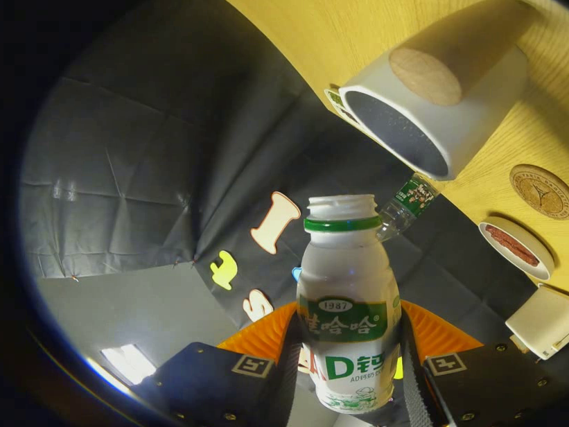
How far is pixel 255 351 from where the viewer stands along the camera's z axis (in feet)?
0.275

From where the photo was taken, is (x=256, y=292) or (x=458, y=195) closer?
(x=458, y=195)

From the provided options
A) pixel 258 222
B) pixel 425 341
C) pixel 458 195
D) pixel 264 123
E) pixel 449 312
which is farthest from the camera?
pixel 258 222

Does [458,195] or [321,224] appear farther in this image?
[458,195]

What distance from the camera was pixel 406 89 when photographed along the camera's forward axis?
8.0cm

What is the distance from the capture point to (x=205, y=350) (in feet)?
0.250

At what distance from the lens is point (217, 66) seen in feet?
1.918

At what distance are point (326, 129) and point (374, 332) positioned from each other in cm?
95.4

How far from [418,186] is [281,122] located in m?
0.728

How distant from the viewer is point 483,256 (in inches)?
20.60

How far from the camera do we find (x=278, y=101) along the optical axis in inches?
32.65

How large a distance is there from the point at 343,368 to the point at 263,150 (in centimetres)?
97.8

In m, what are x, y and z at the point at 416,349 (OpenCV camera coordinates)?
(0.050, 0.068, 0.068)

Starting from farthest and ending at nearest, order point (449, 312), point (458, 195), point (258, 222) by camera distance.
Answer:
point (258, 222) → point (449, 312) → point (458, 195)

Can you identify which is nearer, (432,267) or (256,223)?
(432,267)

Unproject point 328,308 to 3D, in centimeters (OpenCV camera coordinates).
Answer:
(1.7, 4.9, 9.4)

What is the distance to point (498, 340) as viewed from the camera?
1.390ft

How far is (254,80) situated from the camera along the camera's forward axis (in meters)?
0.704

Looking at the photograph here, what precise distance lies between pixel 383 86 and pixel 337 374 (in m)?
0.174

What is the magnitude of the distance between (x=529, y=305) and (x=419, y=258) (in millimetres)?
430

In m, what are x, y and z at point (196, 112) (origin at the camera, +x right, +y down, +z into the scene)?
(-0.345, -0.395, 0.701)

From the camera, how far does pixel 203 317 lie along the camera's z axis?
1.331 m

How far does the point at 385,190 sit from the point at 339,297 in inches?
29.80
